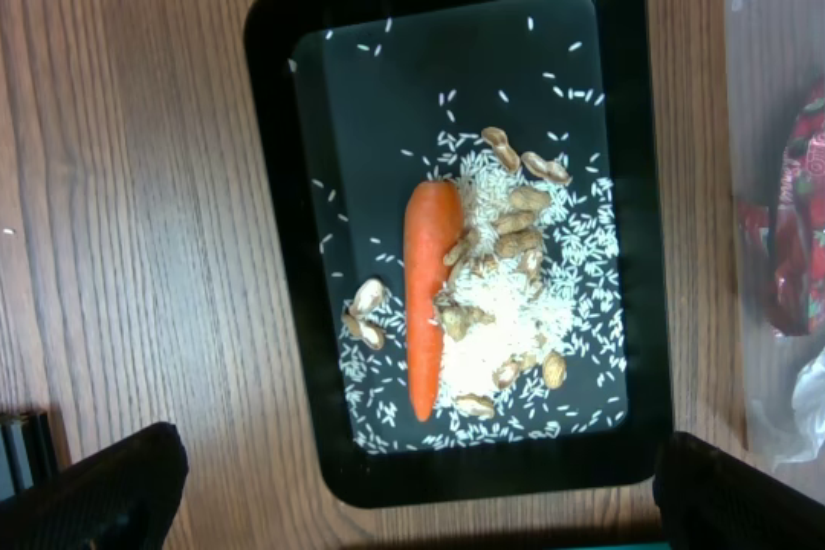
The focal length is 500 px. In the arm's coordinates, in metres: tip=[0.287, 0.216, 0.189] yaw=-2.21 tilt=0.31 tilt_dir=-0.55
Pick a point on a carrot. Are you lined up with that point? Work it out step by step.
Carrot: pixel (430, 291)
Where the gripper would land: (429, 295)
Gap right in the picture ≈ 0.000 m
Gap up in the picture ≈ 0.001 m
Picture right, in the arm's axes = (cos(yaw), sin(yaw)) = (cos(-2.21), sin(-2.21)) = (-0.597, -0.803)
Picture up, in the arm's axes = (-sin(yaw), cos(yaw)) = (0.803, -0.597)
Move = gap right * picture right + gap up * picture up = 0.000 * (-0.597, -0.803) + 0.001 * (0.803, -0.597) = (0.001, -0.001) m
New position = tip + move = (0.287, 0.216) + (0.001, -0.001) = (0.288, 0.215) m
Length of the move = sqrt(0.001^2 + (-0.001)^2) = 0.001 m
Lined up (within 0.02 m)? 0.001 < 0.02, so yes
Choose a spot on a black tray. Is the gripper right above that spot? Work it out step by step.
Black tray: pixel (356, 153)
Where the gripper would land: (429, 295)
Gap right in the picture ≈ -0.043 m
Gap up in the picture ≈ 0.074 m
Picture right, in the arm's axes = (cos(yaw), sin(yaw)) = (cos(-2.21), sin(-2.21)) = (-0.597, -0.803)
Picture up, in the arm's axes = (-sin(yaw), cos(yaw)) = (0.803, -0.597)
Move = gap right * picture right + gap up * picture up = -0.043 * (-0.597, -0.803) + 0.074 * (0.803, -0.597) = (0.085, -0.010) m
New position = tip + move = (0.287, 0.216) + (0.085, -0.010) = (0.372, 0.206) m
Length of the move = sqrt(0.085^2 + (-0.010)^2) = 0.086 m
Lined up (within 0.02 m)? 0.086 >= 0.02, so no
